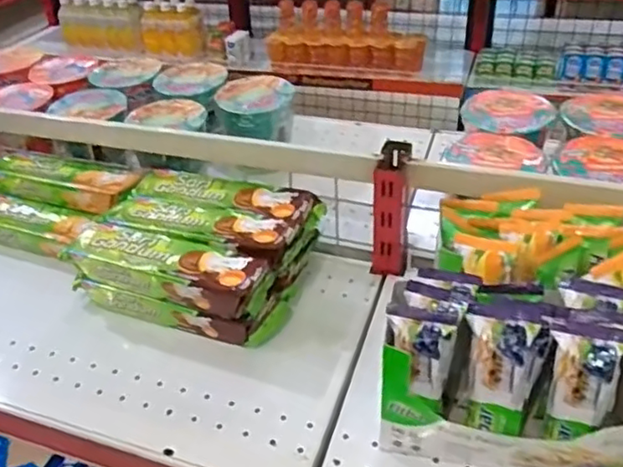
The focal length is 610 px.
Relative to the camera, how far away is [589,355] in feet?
1.38

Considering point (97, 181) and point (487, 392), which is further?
point (97, 181)

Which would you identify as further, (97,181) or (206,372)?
(97,181)

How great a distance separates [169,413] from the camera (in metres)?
0.55

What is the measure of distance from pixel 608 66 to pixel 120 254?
1.50 meters

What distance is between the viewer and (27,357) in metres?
0.61

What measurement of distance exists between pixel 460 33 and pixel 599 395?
178.6 cm

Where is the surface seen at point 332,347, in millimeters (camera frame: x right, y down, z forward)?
(21, 112, 610)

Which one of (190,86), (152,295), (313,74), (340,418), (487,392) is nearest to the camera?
(487,392)

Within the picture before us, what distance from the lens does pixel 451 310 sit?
459 mm

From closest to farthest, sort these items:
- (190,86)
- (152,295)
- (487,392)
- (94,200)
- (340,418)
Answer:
1. (487,392)
2. (340,418)
3. (152,295)
4. (94,200)
5. (190,86)

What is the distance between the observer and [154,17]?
77.09 inches

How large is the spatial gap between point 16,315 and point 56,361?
0.09 meters

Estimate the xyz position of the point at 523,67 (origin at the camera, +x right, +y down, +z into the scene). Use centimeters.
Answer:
(61.4, -48.2, 174.9)

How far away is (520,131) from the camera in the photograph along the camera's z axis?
2.379 feet

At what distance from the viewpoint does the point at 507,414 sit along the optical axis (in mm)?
461

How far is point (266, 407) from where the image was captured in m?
0.55

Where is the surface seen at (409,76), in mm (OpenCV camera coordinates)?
(305, -492, 1881)

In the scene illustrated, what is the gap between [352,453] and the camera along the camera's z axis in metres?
0.51

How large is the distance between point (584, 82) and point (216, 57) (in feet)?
3.95

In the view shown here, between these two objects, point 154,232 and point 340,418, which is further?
point 154,232

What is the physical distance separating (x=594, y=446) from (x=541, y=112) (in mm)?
430

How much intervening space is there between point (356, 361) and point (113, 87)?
0.55 m
